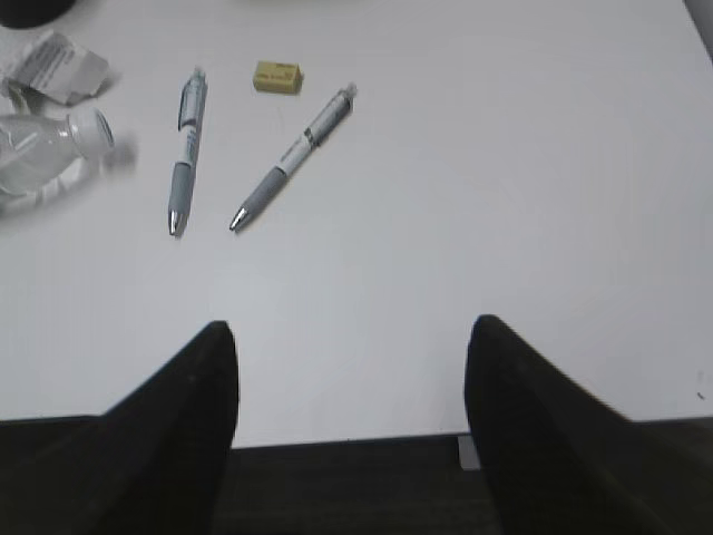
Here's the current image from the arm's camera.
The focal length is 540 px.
If you trim the photo inward from its left edge, which gets cut off first, the eraser or the bottle at (38, 145)?
Answer:
the bottle
The gripper is over the eraser and must go to the bottle at (38, 145). Which way across the image should it move, right or left?
Answer:
left
